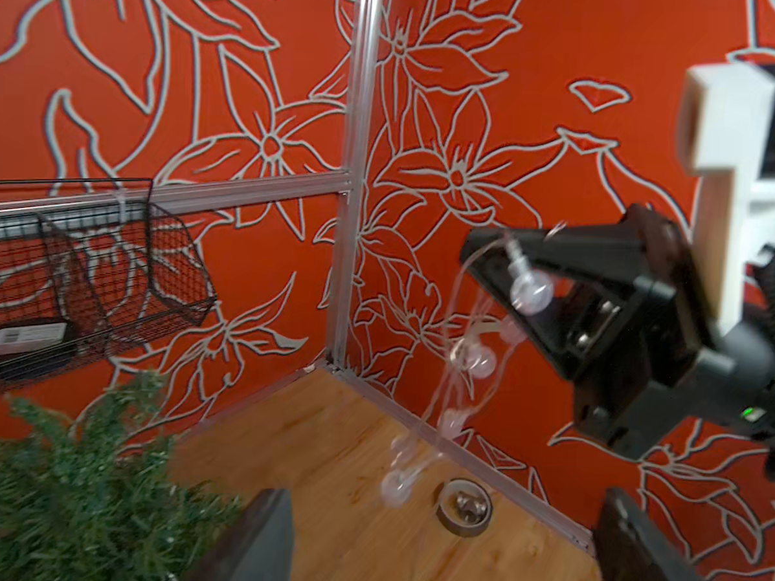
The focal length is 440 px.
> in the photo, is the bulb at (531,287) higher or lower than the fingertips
Higher.
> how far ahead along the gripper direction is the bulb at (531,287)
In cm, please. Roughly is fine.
11 cm.
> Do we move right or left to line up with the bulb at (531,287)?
Right.
